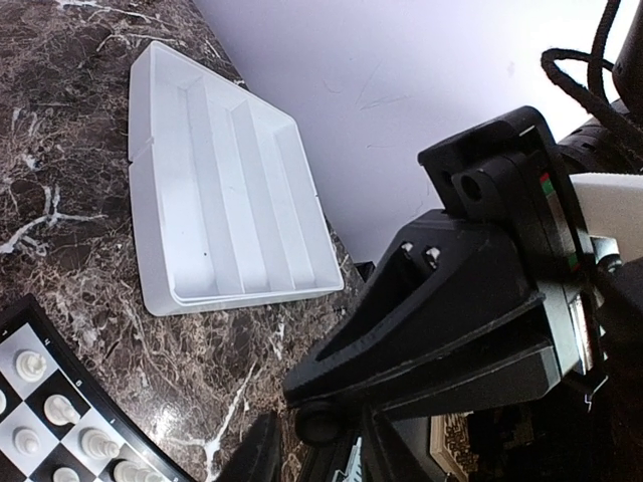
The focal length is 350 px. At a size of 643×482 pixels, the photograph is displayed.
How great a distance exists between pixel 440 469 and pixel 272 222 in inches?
26.00

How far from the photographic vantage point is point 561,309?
0.251ft

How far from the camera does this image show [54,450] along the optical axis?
13.2cm

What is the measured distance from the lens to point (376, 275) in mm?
128

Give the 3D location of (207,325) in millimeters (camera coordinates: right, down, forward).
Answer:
(-94, 74, 292)

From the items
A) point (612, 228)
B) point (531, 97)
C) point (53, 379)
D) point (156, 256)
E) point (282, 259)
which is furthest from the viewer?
point (531, 97)

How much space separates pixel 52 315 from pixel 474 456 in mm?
1039

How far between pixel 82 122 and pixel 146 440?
0.259m

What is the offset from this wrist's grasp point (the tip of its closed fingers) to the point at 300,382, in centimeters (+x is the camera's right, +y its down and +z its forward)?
(-0.6, -1.2, 0.6)

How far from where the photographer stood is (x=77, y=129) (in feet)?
0.772

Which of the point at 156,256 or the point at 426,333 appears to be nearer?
the point at 426,333

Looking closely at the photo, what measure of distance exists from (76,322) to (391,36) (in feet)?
1.854

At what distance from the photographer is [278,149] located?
0.490 metres

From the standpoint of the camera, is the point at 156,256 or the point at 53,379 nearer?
the point at 53,379

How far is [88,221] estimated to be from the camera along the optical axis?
22.5cm

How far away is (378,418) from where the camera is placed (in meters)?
0.083

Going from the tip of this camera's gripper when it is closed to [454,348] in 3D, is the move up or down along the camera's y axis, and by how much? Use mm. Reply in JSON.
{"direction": "up", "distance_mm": 26}

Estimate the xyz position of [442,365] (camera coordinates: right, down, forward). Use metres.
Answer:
(0.036, 0.034, 0.088)

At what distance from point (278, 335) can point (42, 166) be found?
28.6cm

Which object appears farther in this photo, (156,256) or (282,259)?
(282,259)

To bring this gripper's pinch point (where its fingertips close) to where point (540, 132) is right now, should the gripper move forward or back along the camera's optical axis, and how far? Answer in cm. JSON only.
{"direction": "back", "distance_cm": 1.9}

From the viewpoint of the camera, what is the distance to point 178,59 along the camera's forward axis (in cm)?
32.2

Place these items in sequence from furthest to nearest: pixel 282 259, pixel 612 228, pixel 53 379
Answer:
pixel 282 259, pixel 53 379, pixel 612 228

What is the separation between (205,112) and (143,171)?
0.417ft

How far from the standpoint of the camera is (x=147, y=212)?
0.814 ft

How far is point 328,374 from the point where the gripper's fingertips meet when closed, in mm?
17

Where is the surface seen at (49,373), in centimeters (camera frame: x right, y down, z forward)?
(-15.4, 7.6, 15.1)
